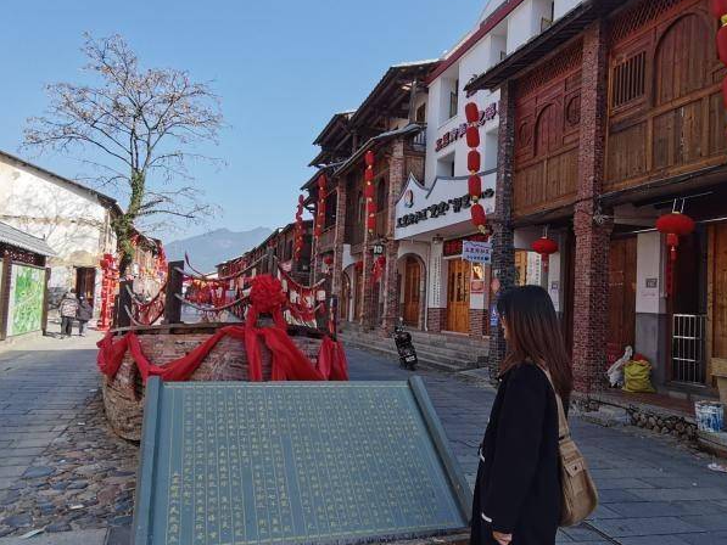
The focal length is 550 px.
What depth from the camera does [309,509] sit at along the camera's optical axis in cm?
273

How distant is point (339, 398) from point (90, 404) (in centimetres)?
602

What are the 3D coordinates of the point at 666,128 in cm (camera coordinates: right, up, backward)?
(420, 200, -757)

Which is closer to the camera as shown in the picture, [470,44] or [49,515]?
[49,515]

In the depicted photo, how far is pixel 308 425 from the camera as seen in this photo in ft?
10.5

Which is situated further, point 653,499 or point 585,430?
point 585,430

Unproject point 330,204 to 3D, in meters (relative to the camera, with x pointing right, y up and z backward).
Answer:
(-1.81, 3.72, -30.20)

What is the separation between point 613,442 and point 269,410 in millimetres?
5441

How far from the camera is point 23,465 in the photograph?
5.10 meters

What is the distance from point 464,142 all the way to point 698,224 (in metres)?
8.07

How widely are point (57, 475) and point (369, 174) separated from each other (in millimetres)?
15420

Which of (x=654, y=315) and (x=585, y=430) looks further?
(x=654, y=315)

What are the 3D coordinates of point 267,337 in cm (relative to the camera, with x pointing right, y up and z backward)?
(-92, -62, -525)

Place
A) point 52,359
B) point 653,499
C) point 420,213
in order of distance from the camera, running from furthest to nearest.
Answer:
point 420,213, point 52,359, point 653,499

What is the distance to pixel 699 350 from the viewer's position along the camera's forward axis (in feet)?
28.8

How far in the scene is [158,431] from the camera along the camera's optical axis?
115 inches

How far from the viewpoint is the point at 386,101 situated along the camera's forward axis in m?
21.2

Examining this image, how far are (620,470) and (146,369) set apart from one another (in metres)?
4.99

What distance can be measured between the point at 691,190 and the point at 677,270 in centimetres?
261

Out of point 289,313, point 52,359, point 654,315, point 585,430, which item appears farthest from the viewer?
point 52,359

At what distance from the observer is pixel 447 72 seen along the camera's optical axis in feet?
58.0

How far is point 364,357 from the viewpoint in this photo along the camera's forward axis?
16.3m

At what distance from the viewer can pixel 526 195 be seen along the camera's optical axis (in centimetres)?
1069
